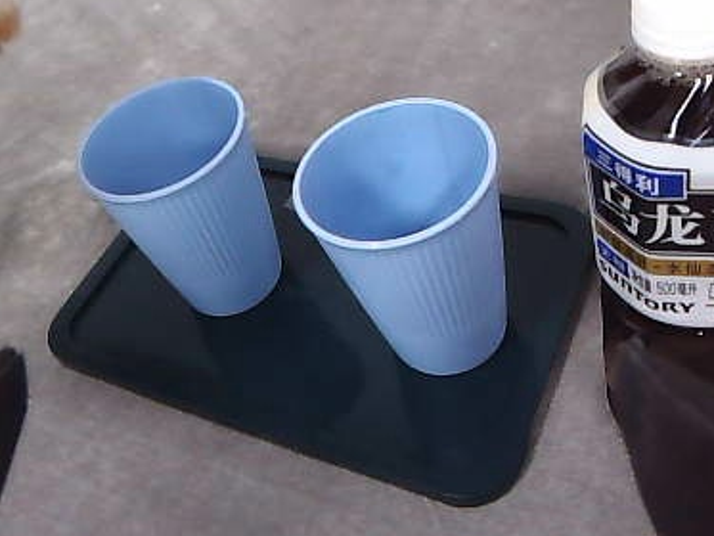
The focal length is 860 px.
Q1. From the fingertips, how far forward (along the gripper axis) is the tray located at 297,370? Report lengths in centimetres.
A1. 23.7 centimetres

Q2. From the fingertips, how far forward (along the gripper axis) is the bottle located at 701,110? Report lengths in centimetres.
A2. 10.7 centimetres

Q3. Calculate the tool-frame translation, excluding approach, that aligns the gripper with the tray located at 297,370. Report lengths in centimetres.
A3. 1.1 centimetres left / 16.3 centimetres down

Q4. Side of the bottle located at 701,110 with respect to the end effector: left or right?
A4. right

